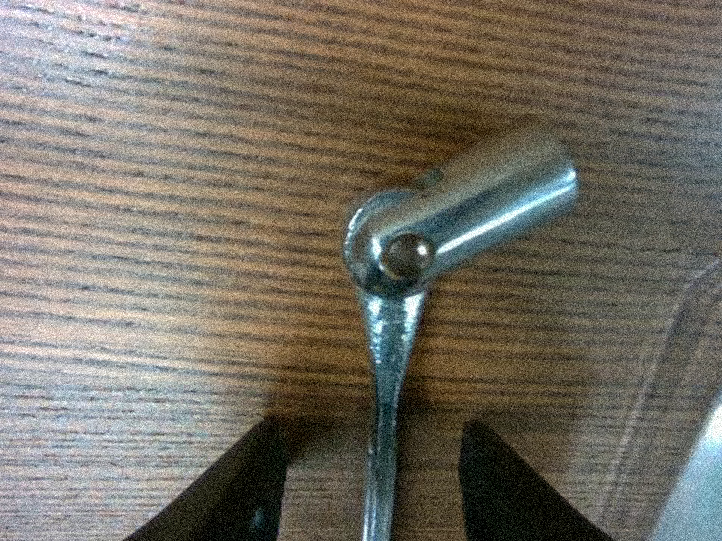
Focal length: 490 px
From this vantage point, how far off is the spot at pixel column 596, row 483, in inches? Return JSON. {"estimate_in": 4.3}
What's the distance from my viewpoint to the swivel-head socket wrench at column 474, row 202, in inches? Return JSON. {"estimate_in": 2.8}
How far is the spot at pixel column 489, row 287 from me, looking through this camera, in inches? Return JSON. {"estimate_in": 3.6}
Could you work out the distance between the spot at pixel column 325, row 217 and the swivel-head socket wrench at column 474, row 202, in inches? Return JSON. {"estimate_in": 1.0}
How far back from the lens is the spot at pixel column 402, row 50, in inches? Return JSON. {"estimate_in": 3.0}
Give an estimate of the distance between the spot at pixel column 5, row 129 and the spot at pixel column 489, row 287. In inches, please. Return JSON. {"estimate_in": 3.3}
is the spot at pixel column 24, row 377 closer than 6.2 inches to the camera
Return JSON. {"estimate": true}
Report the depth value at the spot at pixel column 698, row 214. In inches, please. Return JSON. {"estimate_in": 3.5}
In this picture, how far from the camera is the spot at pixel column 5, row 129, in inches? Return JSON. {"estimate_in": 3.0}
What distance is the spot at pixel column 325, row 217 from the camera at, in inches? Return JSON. {"estimate_in": 3.3}
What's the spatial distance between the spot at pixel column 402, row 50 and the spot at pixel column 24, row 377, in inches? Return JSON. {"estimate_in": 3.5}
